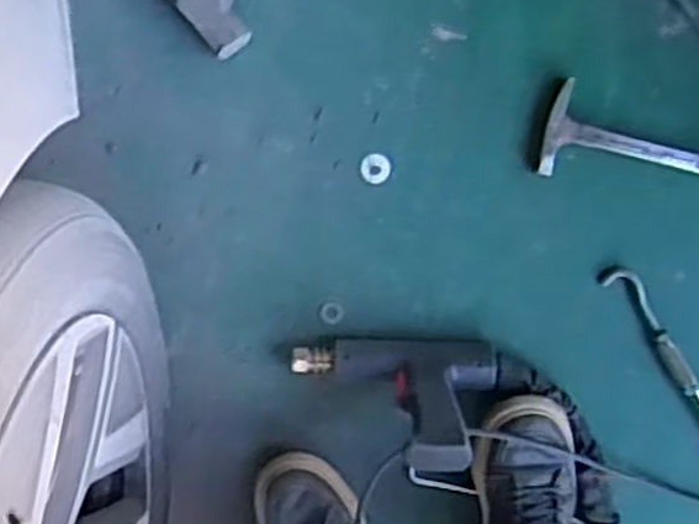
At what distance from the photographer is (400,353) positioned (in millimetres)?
934

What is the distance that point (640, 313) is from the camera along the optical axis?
0.953m

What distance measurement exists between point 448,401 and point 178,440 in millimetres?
291

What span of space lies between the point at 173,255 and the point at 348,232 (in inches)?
7.25

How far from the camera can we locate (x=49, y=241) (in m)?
0.586

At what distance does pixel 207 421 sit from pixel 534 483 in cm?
34.6

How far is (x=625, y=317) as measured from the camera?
95.7 cm

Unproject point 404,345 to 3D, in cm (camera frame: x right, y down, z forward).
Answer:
(5.6, 8.4, 93.0)

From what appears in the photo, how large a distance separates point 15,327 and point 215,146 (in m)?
0.459

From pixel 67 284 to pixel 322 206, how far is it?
1.317 ft

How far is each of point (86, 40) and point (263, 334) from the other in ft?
1.138

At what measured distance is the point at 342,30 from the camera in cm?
93.2

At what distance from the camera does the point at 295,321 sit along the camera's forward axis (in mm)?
980

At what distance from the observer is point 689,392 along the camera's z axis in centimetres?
95.6

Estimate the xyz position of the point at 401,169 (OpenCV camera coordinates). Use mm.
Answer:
(54, -96, 954)

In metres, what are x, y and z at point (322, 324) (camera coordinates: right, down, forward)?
(-0.028, 0.066, 0.974)

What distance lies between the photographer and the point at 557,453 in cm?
93.4

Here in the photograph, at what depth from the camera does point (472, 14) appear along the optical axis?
0.919m
